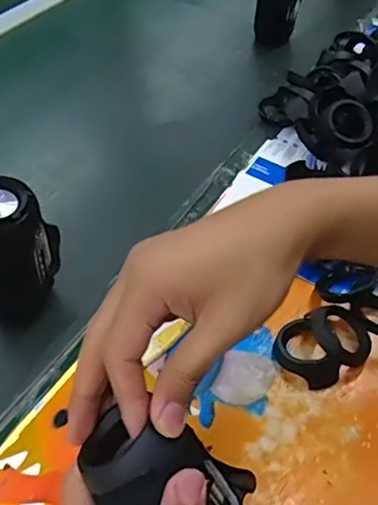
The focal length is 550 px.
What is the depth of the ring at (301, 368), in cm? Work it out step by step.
Edges: (282, 328), (326, 389)
True size ≈ 6.8 cm
Apparent size = √((326 − 282)² + (389 − 328)²) = 75 px
Distance from the camera = focal length × true size ÷ apparent size = 550 × 6.8 ÷ 75 = 49.9 cm
